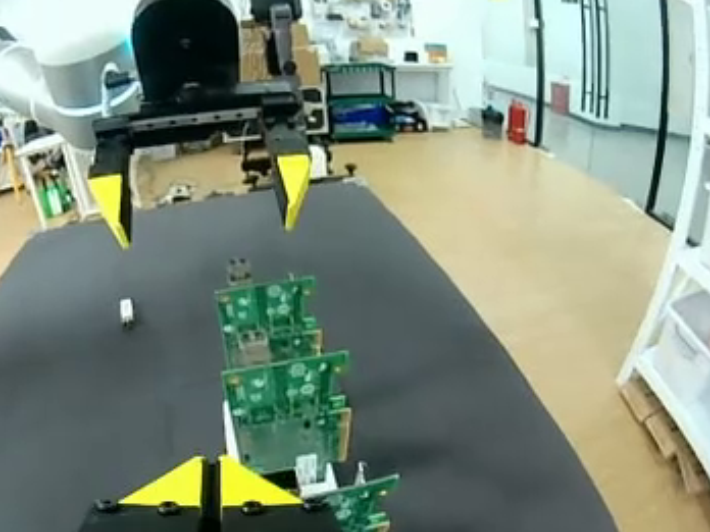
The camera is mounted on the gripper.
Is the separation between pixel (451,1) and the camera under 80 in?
No
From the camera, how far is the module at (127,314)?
It's roughly 18.2 in from the lens.
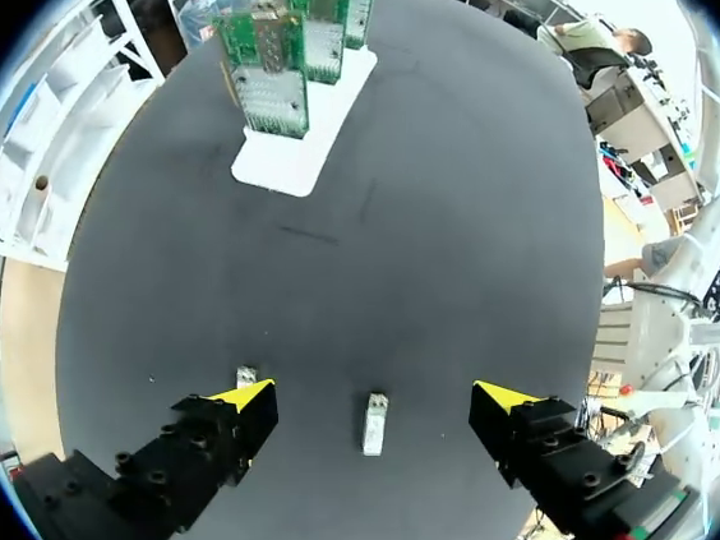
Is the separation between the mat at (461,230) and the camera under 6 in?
No
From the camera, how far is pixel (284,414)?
It's roughly 7.7 in from the lens.
